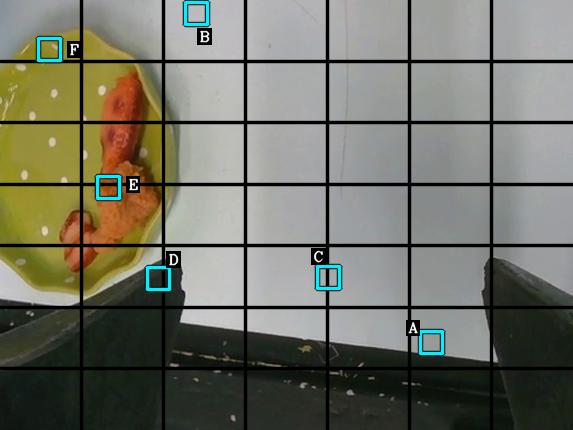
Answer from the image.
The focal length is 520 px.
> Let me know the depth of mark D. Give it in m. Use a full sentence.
Mark D is at a depth of 0.132m.
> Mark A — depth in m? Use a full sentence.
Seen from the camera, mark A lies at a depth of 0.308m.
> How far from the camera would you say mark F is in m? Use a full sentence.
From where the picture was taken, mark F is about 0.407m away.
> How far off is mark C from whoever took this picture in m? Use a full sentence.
Relative to the camera, mark C sits at a depth of 0.335m.
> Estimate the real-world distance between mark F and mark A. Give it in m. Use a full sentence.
The real-world distance between mark F and mark A is approximately 0.349m.
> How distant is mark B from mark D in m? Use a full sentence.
The Euclidean distance from mark D to mark B measures 0.287m.
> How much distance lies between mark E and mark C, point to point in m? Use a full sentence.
Mark E and mark C are 0.155m apart.
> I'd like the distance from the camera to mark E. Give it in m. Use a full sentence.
The image puts mark E at a depth of 0.350m.
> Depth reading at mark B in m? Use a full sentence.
The z-distance from the camera to mark B is 0.370m.
